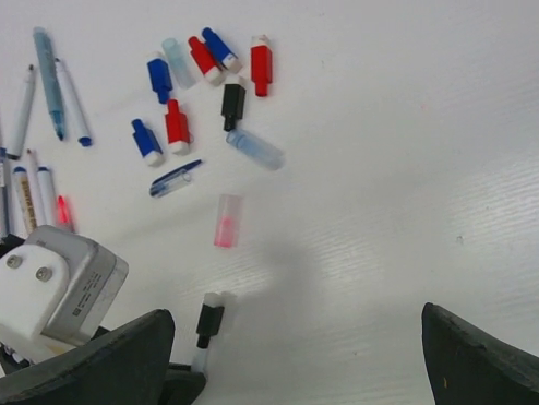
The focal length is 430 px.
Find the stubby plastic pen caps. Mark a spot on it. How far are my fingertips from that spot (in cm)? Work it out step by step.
Where the fingertips would meet: pixel (295, 318), depth ≈ 14.9 cm
Stubby plastic pen caps: pixel (232, 102), depth ≈ 31.3 cm
Forward = object depth - fingertip depth = 31.3 - 14.9 = 16.4 cm
Right of the fingertips ≈ -5.2 cm
Down from the fingertips ≈ -13.6 cm
Straight-line distance = √(forward² + right² + down²) = √(16.4² + (-5.2)² + (-13.6)²) = 21.9 cm
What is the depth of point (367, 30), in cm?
29.2
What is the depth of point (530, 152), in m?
0.259
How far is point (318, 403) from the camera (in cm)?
29.6
